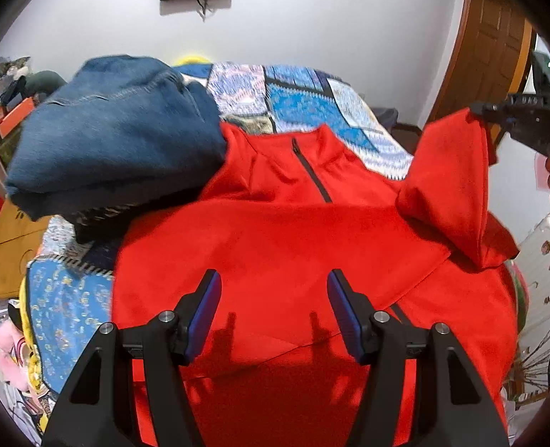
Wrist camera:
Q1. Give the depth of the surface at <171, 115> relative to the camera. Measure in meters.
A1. 0.163 m.

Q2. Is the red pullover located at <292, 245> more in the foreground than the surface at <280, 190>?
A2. Yes.

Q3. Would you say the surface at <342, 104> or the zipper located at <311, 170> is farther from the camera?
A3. The surface at <342, 104>.

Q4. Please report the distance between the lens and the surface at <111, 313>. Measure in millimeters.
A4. 159 mm.

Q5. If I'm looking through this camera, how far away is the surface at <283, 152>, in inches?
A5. 11.8 in.

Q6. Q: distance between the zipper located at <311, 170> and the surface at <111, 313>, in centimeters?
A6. 30.0 cm.

